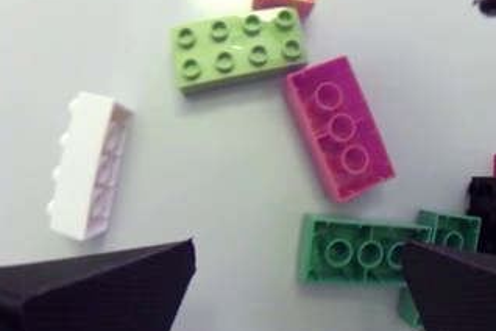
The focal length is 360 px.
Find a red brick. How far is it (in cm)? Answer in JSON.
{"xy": [340, 127], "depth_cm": 16.6}
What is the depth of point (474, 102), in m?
0.202
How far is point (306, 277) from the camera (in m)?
0.155
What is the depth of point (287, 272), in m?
0.177
